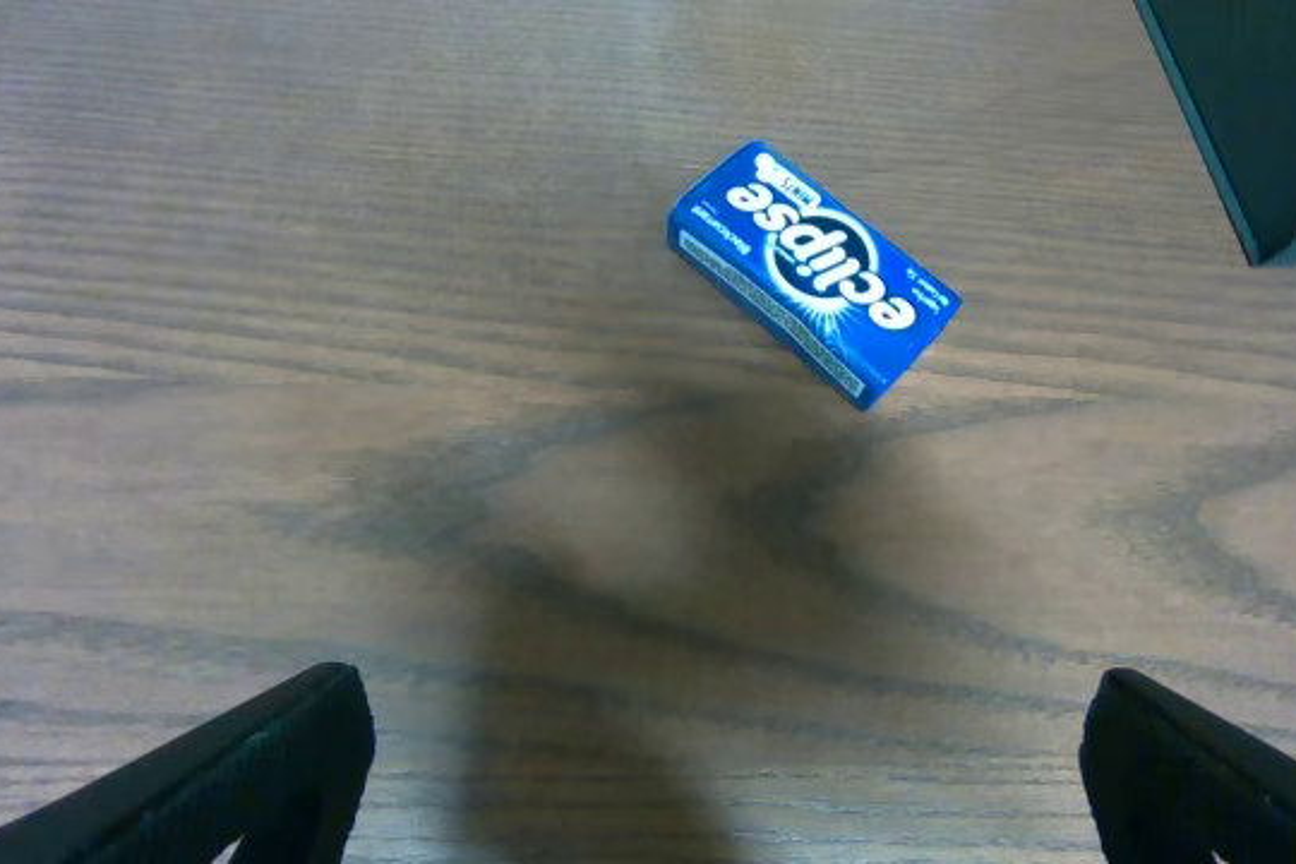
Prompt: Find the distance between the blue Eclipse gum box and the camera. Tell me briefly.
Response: It's 20.9 centimetres away.

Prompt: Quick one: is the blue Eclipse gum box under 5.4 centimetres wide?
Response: yes

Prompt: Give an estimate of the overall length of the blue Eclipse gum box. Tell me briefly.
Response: I make the blue Eclipse gum box about 7.7 centimetres.

